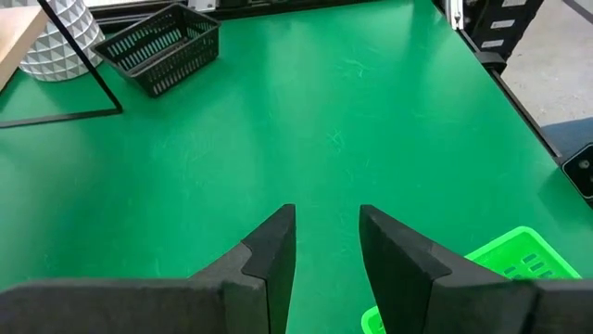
From the wrist camera, does the green basket near (517,255) show up left or right of the gripper? Answer: Right
For the gripper to line up with the green basket near (517,255), what vertical move in the tool frame is needed? A rough figure will do. Answer: Down 9 cm
Still short of the green basket near (517,255) after the jaws advance 26 cm straight ahead? Answer: No
